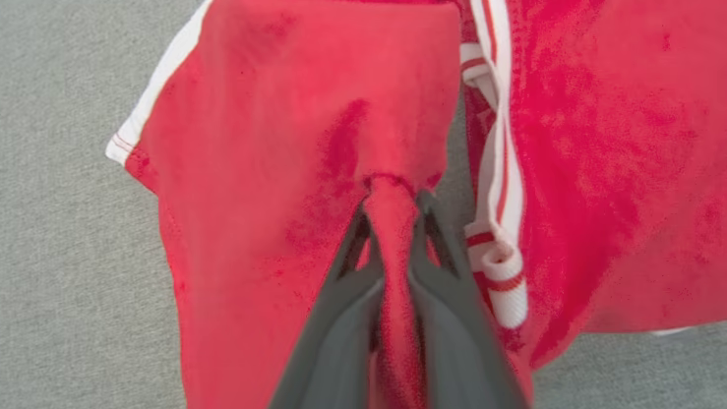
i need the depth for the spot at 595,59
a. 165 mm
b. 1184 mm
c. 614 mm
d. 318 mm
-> a
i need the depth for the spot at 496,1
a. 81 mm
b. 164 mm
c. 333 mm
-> b
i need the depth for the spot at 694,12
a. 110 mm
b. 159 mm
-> b
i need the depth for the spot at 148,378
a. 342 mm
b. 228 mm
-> b
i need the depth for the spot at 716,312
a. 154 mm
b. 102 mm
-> a
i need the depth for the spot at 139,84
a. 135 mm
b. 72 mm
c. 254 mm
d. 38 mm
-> c
